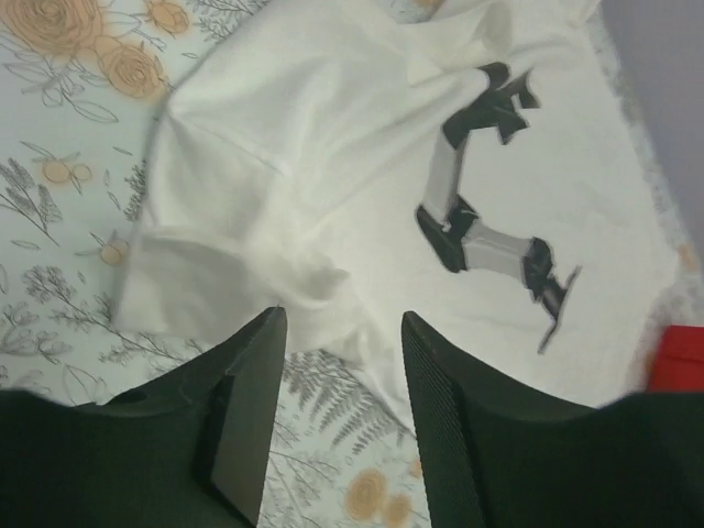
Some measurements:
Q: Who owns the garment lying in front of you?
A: I can't tell from the photo.
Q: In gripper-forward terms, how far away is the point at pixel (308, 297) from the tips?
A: 89 mm
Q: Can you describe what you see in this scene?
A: A rumpled white garment with a dark grey and light grey printed design lies on a pale fabric patterned with flowers and leaves. My two dark gripper fingers reach in from the bottom. Part of a red object shows at the right edge.
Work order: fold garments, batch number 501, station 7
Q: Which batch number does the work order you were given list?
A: Batch number 501.
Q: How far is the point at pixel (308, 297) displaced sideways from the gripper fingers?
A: left by 23 mm
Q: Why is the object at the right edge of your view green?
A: It isn't green; it's red.
